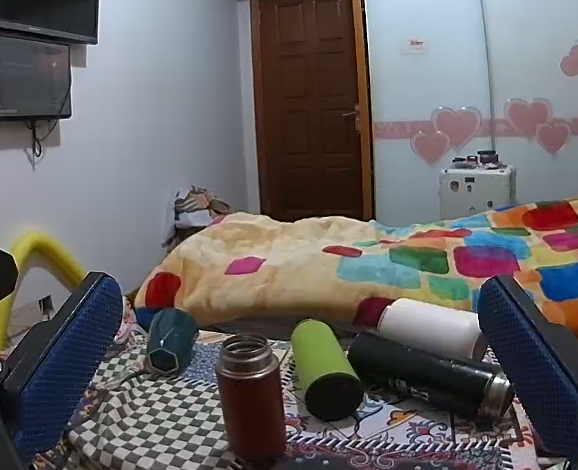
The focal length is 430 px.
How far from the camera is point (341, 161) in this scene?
3.03 meters

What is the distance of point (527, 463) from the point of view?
0.32 metres

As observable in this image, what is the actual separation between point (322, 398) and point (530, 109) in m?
2.21

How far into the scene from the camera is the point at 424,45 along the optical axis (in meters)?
2.13

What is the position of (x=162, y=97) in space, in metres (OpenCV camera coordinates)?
(-0.696, -0.728, 2.157)

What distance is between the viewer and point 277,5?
2.91 metres

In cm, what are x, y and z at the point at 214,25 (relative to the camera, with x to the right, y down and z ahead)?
(-52.7, -143.2, 265.9)

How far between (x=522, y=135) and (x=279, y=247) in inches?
68.14

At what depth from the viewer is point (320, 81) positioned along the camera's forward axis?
2.94m

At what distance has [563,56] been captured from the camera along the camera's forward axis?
1.86 metres

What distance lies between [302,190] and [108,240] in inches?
66.87

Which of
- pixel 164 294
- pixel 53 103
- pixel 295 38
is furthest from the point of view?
pixel 295 38

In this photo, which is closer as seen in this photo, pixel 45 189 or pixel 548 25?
pixel 45 189

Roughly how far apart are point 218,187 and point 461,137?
160.1 cm

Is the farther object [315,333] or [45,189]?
[45,189]

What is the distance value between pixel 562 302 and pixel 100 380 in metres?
0.88

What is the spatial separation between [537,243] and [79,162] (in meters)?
1.68

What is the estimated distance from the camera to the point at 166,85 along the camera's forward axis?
2181 mm

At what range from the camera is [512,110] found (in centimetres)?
205.4

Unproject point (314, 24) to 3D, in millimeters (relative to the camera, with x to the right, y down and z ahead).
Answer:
(186, -1533, 2852)

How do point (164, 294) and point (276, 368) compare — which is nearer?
point (276, 368)

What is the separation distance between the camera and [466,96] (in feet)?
6.98

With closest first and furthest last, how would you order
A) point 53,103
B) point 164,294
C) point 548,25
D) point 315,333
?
point 315,333, point 164,294, point 53,103, point 548,25
